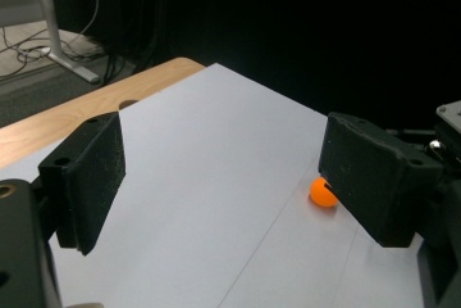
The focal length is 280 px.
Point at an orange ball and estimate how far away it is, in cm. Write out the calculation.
Position in the image: (323, 202)
Edges: (314, 183), (328, 206)
Size in pixels = √((328 - 314)² + (206 - 183)²) = 27 px
Physical size ≈ 3.5 cm
Distance from the camera = focal length × physical size / size in pixels = 280 × 3.5 / 27 = 36.3 cm
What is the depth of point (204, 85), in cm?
57.5
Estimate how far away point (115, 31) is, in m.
1.801
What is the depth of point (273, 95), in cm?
59.9
